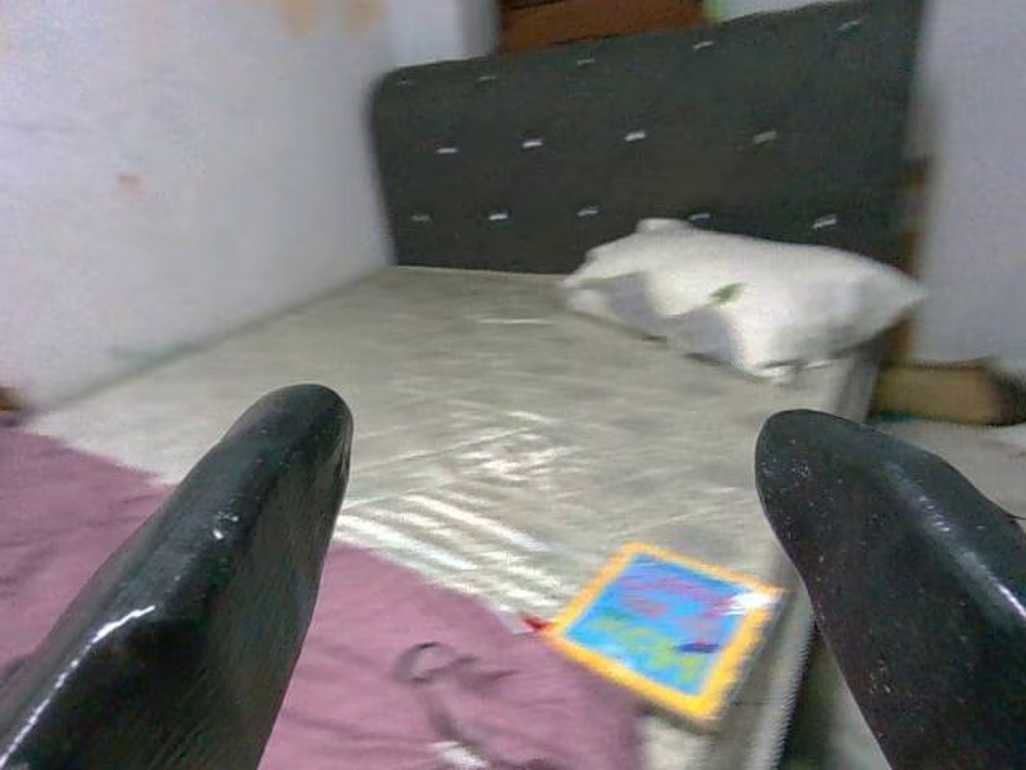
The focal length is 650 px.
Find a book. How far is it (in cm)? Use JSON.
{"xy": [667, 628], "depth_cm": 58.6}
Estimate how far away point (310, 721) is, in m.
0.518
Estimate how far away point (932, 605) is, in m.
0.066
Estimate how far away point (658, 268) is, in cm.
124.2
